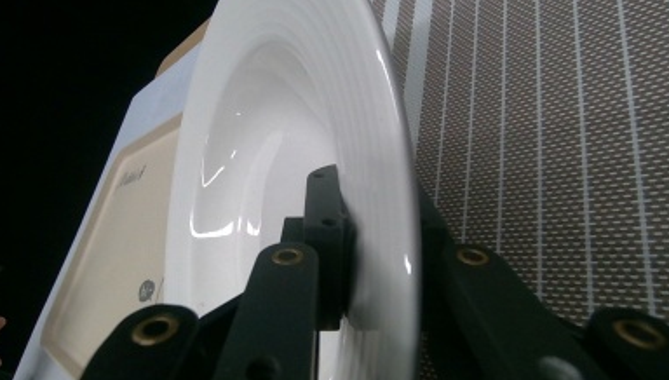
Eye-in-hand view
If I'm looking through this camera, how far away is point (x=297, y=344)?
Answer: about 5.4 cm
What's the distance from my viewpoint to point (x=114, y=241)?
Answer: about 43.6 cm
What distance is there between point (x=255, y=192) and the striped placemat at (x=553, y=136)?
Answer: about 13.6 cm
In this image, which is closer: point (x=382, y=84) or point (x=612, y=32)?
Answer: point (x=382, y=84)
Give me the depth of the striped placemat at (x=553, y=136).
Answer: about 12.9 cm
Depth reading at point (x=425, y=18)?
Answer: about 19.6 cm
